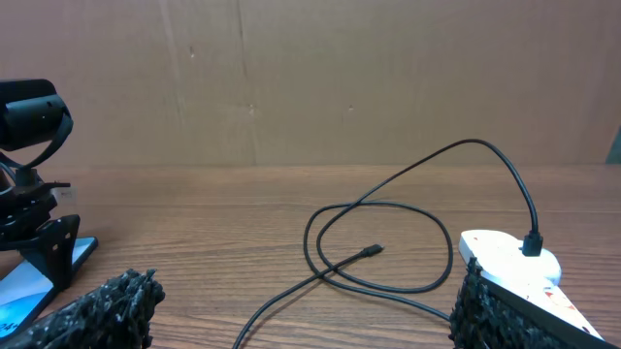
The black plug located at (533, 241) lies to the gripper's right.
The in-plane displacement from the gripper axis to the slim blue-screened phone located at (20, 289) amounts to 324 millimeters left and 194 millimeters down.
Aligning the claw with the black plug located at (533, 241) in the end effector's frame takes 201 millimeters right and 101 millimeters down.
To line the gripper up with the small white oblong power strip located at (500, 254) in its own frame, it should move 182 millimeters right and 122 millimeters down.
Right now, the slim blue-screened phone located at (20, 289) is 423 millimeters from the gripper tips.
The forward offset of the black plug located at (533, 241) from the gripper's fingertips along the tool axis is 159 millimeters.
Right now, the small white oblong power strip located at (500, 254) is 276 millimeters from the gripper tips.
